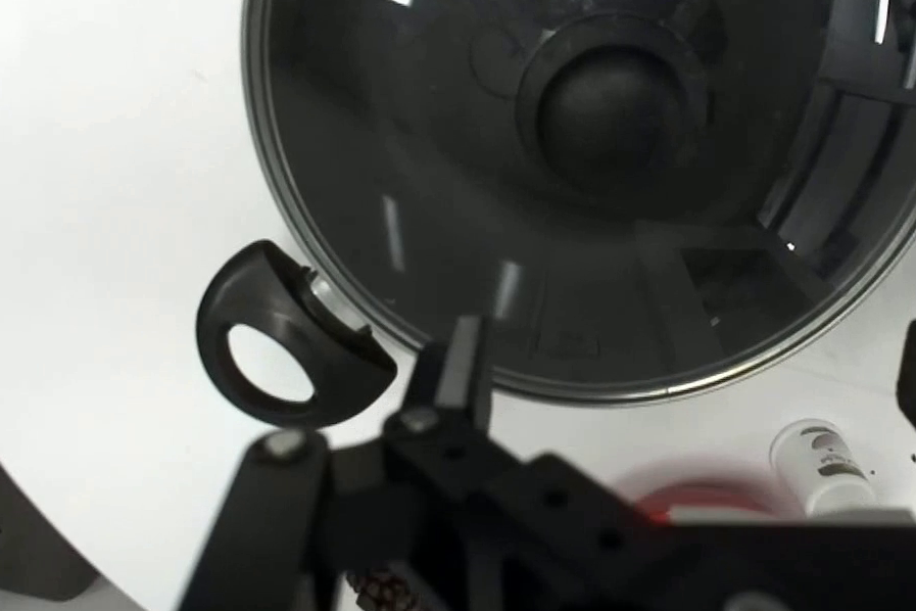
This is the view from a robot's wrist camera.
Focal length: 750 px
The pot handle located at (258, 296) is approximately 5.2 centimetres in width.
